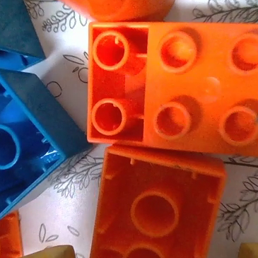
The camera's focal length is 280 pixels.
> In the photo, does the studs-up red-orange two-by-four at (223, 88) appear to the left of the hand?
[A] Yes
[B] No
B
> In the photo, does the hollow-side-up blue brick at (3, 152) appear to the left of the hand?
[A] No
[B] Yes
B
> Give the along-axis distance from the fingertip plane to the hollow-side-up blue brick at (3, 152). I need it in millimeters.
7 millimeters.
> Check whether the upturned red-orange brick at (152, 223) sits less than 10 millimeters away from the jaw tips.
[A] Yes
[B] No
B
